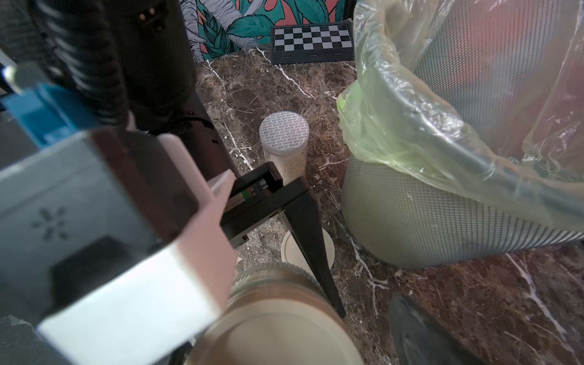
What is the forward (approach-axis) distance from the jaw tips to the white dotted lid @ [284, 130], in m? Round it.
Roughly 0.28 meters ahead of the tips.
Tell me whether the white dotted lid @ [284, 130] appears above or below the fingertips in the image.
The white dotted lid @ [284, 130] appears above the fingertips in the image.
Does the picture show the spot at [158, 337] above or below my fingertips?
The spot at [158, 337] appears below the fingertips in the picture.
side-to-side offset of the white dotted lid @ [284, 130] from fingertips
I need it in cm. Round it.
1 centimeter left, roughly.
